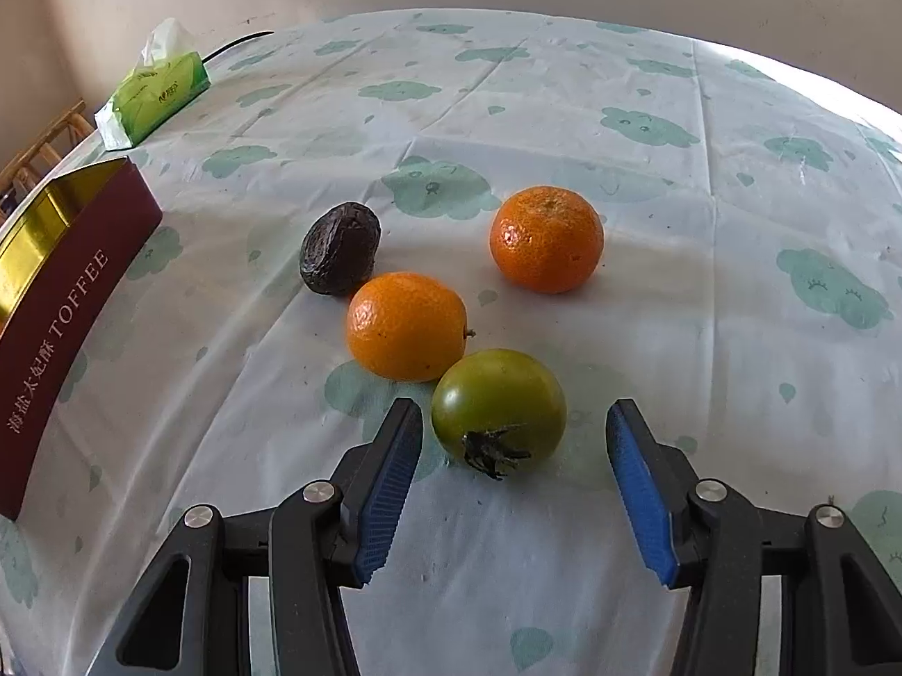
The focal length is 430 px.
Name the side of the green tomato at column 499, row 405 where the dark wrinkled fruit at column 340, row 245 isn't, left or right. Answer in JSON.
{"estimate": "right"}

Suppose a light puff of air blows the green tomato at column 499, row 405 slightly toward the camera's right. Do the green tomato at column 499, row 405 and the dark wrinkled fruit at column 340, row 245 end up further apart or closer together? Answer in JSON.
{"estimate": "further apart"}

